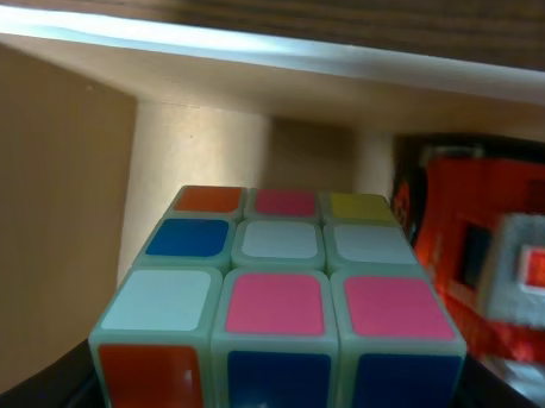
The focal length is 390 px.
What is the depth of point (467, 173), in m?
0.119
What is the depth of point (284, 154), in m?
0.167
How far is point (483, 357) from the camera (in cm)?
10.0
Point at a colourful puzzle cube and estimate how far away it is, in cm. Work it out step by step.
Pixel: (401, 341)
Edge pixels: (340, 339), (462, 339)
Apparent size = 462 - 340 = 122 px
Real size ~ 1.9 cm
Depth = focal length * real size / apparent size = 390 * 1.9 / 122 = 6.1 cm
